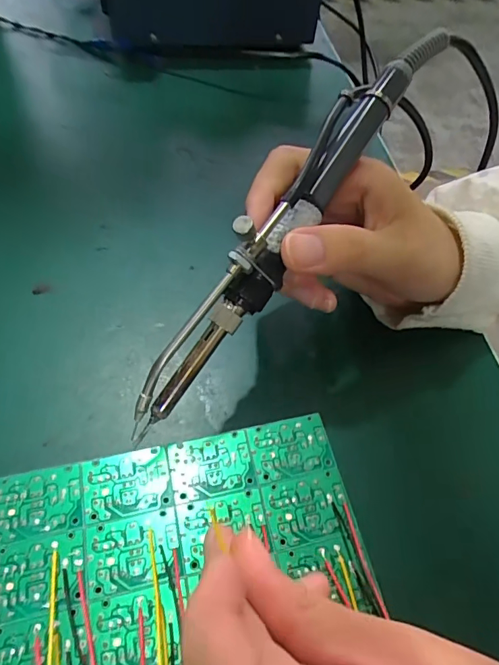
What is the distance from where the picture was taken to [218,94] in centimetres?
36.1

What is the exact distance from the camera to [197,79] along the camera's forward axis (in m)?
0.36

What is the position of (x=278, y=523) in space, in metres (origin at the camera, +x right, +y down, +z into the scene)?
(0.012, 0.076, 0.181)

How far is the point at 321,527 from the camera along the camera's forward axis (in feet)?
0.60

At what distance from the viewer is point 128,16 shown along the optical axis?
1.188 ft

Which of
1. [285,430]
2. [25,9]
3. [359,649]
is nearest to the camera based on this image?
[359,649]

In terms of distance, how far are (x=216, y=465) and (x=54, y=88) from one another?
0.34 metres

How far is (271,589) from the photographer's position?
0.12m

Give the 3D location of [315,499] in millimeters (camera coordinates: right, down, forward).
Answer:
(27, 69, 186)

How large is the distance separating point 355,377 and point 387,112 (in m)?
0.12

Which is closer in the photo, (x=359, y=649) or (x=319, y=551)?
(x=359, y=649)

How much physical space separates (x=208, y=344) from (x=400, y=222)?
98mm

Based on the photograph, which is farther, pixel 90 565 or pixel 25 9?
pixel 25 9

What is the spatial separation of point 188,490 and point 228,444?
0.082 feet

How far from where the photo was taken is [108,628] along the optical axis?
0.16 m

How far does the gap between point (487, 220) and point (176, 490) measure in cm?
20.9

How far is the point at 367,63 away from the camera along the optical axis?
17.67 inches

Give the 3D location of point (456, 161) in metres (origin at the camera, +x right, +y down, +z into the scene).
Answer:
(0.593, -0.489, 1.298)

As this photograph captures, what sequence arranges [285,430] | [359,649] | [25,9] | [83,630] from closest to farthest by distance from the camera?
1. [359,649]
2. [83,630]
3. [285,430]
4. [25,9]

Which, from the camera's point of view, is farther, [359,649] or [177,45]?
[177,45]

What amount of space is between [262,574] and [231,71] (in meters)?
0.37

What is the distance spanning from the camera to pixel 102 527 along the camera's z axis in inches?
6.88

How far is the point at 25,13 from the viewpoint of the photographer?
1.408 ft
